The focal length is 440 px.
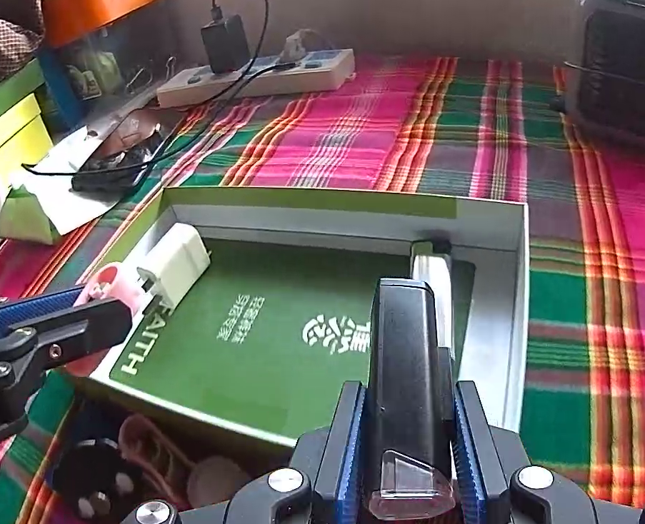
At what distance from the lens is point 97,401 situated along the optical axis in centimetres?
21.8

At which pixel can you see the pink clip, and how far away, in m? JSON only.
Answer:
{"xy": [110, 285], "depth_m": 0.170}

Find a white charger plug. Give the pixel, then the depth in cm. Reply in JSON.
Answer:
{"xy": [176, 257], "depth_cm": 24.6}

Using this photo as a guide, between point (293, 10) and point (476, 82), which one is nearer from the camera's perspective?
point (476, 82)

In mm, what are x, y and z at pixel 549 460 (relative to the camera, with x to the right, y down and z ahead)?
(90, 82, 149)

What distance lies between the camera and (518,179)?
0.932ft

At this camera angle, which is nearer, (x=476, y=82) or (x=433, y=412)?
(x=433, y=412)

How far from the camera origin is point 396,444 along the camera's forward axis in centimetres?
9.5

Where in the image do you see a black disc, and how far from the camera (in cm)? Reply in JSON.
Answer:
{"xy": [88, 469], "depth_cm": 16.3}

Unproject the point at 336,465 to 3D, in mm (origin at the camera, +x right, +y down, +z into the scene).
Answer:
(2, 42, 83)

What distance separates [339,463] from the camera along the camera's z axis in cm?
8.4

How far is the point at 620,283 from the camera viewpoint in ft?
0.66

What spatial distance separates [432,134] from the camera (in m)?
0.34

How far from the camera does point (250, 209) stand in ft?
0.93

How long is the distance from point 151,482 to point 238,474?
0.05 m

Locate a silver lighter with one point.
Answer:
(433, 270)

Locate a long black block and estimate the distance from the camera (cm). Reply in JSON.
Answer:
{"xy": [407, 370], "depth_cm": 10.9}

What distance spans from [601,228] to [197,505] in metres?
0.27

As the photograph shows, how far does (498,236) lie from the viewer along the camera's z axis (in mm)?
228

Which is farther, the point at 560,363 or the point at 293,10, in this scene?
the point at 293,10

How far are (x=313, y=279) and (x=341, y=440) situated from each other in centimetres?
16.1

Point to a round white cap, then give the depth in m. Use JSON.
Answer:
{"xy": [218, 480], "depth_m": 0.159}

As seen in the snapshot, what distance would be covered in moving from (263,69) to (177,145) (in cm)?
12.8
